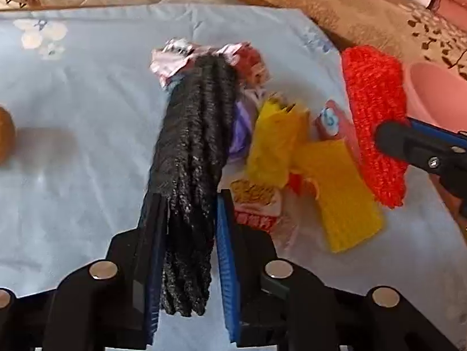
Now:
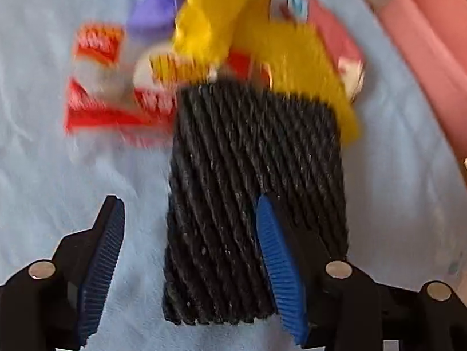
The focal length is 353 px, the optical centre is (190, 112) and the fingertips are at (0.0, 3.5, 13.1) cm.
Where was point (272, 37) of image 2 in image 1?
[316, 157]
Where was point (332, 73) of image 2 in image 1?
[362, 180]
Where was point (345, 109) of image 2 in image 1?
[372, 208]
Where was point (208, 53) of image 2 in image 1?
[275, 180]
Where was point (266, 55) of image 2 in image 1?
[313, 173]
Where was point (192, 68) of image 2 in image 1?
[262, 190]
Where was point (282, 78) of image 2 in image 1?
[325, 190]
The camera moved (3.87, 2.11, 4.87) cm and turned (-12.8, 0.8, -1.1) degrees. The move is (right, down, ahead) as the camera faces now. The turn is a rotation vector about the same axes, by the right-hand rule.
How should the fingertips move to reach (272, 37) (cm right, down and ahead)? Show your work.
Same point in image 1: (316, 157)
Lens distortion: too large to triangulate
Depth by eye ≈ 18.7 cm
Right of the camera ≈ 4.5 cm
Down from the camera ≈ -4.1 cm
Offset = (right, down, depth) - fingertips = (4.5, -4.1, 18.7) - (0.0, 3.5, 13.1) = (4.5, -7.6, 5.6) cm
Between the fingers? no
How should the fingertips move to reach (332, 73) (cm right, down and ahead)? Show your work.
Same point in image 1: (362, 180)
Lens distortion: too large to triangulate
Depth by eye ≈ 20.1 cm
Right of the camera ≈ 8.6 cm
Down from the camera ≈ -2.4 cm
Offset = (right, down, depth) - fingertips = (8.6, -2.4, 20.1) - (0.0, 3.5, 13.1) = (8.6, -5.9, 7.0) cm
Between the fingers? no
